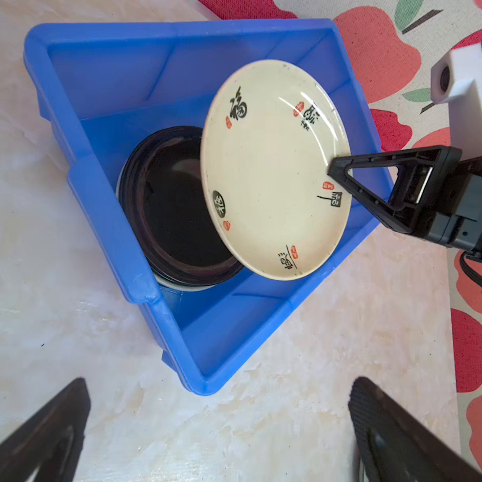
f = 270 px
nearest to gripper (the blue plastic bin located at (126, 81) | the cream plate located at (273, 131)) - the cream plate
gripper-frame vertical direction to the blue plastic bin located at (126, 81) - up
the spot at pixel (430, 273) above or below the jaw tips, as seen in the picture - above
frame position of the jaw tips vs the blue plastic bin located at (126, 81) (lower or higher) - lower
